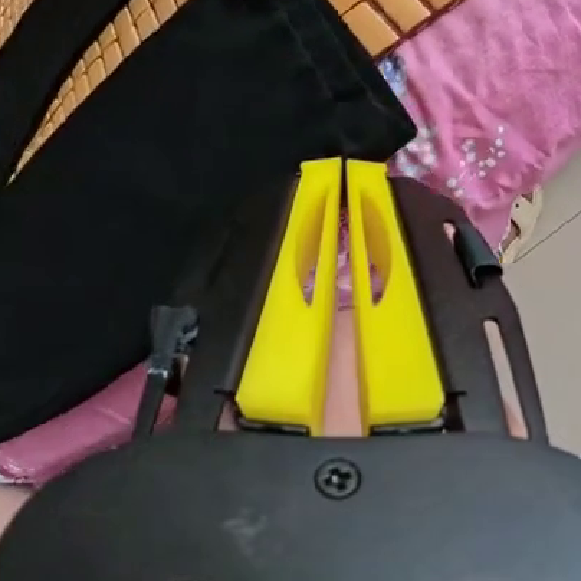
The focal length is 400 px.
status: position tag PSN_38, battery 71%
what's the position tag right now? it's PSN_38
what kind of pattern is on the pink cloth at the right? it has a floral pattern with little pale blossoms.
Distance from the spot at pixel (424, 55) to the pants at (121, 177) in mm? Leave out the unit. 232
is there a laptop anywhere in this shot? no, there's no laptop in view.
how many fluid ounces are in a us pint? there are 16 us fluid ounces in a us pint.
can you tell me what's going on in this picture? a black gripper with two yellow fingers is held over some black fabric, with pink floral cloth and a mat made of small tan tiles around it.
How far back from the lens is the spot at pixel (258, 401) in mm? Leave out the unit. 69
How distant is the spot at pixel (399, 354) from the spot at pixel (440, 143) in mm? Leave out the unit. 162
